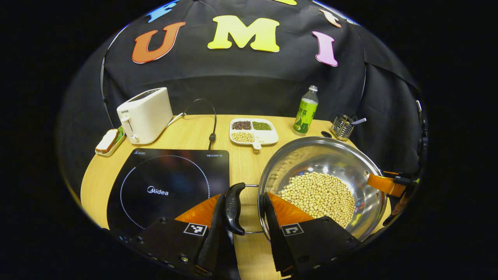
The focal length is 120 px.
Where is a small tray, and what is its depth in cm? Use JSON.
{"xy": [265, 136], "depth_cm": 36.7}
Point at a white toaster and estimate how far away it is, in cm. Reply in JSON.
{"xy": [144, 113], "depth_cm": 25.6}
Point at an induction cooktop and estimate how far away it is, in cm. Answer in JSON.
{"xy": [168, 179], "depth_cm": 18.4}
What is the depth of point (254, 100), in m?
0.585
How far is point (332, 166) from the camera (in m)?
0.216
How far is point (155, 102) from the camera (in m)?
0.307
